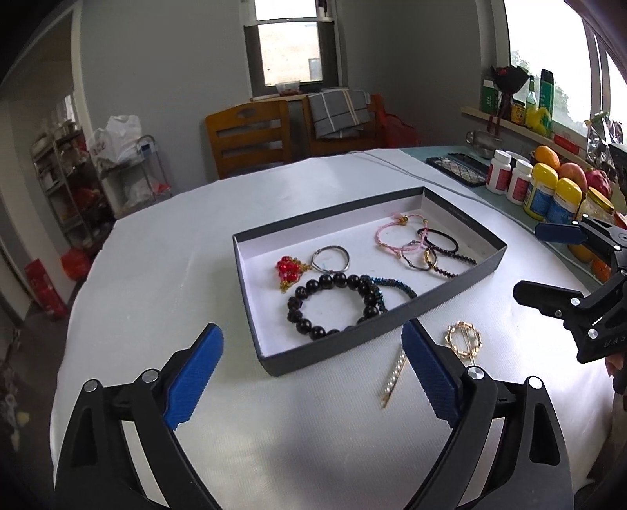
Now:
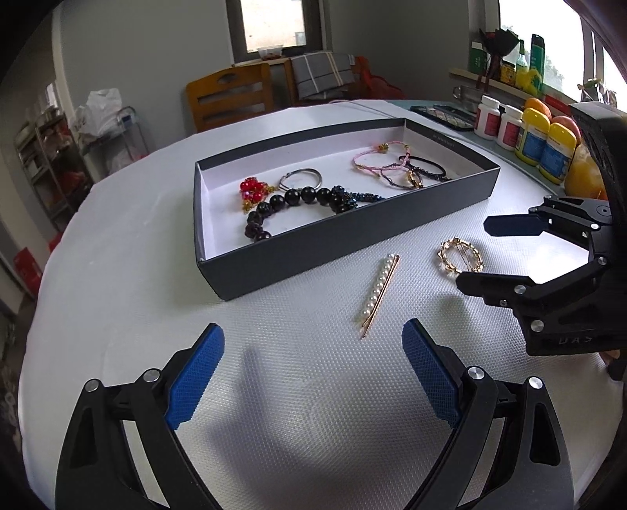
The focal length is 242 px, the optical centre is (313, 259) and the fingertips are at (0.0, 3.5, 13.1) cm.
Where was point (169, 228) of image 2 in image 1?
[209, 296]
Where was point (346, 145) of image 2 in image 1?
[370, 216]
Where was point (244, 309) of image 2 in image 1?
[290, 384]
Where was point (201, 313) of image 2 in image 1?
[251, 386]
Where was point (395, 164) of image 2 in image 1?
[414, 241]
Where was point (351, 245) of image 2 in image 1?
[377, 334]
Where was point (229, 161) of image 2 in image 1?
[263, 235]
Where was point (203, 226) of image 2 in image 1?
[251, 311]
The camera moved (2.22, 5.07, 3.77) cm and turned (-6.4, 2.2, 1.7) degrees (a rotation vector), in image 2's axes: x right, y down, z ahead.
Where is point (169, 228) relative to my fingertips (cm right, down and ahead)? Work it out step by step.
In image 1: (209, 296)
Lens distortion: too large to triangulate
Depth ≈ 22.1 cm
Right of the camera ≈ -15.2 cm
Down from the camera ≈ -3.3 cm
Offset = (right, down, depth) - fingertips = (-15.2, -3.3, 22.1) - (0.0, 3.5, 13.1) = (-15.2, -6.8, 9.0) cm
Between the fingers? no
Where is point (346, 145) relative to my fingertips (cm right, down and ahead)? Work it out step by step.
In image 1: (370, 216)
Lens distortion: too large to triangulate
Depth ≈ 29.1 cm
Right of the camera ≈ 4.3 cm
Down from the camera ≈ -15.0 cm
Offset = (right, down, depth) - fingertips = (4.3, -15.0, 29.1) - (0.0, 3.5, 13.1) = (4.3, -18.5, 16.0) cm
Between the fingers? no
